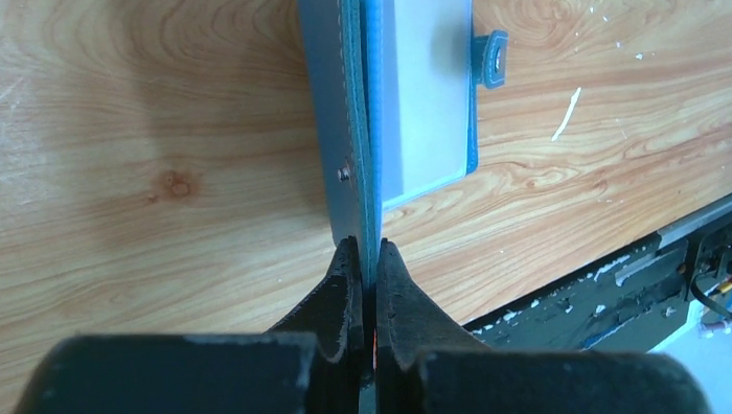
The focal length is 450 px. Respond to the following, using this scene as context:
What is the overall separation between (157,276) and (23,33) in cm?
8.3

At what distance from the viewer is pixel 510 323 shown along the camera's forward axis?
0.284m

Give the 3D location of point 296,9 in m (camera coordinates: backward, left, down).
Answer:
(-0.157, 0.024, -0.069)

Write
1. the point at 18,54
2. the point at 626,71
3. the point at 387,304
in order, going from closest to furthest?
the point at 387,304 < the point at 18,54 < the point at 626,71

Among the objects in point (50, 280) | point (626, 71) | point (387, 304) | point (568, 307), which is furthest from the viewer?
point (568, 307)

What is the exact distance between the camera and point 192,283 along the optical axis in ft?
0.551

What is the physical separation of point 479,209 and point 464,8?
4.01 inches

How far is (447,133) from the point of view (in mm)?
199

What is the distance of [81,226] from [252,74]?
0.073 metres

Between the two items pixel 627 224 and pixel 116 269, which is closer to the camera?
pixel 116 269

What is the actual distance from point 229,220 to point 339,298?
8.6 cm

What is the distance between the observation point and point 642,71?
0.279 m

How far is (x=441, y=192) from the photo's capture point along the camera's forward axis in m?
0.219

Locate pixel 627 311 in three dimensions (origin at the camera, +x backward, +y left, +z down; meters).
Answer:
(-0.366, -0.215, 0.085)

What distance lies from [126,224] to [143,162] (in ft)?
0.070

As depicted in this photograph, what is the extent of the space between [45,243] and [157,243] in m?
0.032

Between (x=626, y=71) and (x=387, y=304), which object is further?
(x=626, y=71)

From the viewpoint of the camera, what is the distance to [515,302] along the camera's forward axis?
11.07 inches

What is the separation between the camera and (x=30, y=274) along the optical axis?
140 millimetres

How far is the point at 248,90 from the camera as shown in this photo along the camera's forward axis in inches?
6.18

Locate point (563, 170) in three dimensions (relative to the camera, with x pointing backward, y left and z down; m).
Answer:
(-0.265, -0.117, -0.021)

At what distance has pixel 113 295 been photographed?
0.155 metres

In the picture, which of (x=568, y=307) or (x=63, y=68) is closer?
(x=63, y=68)
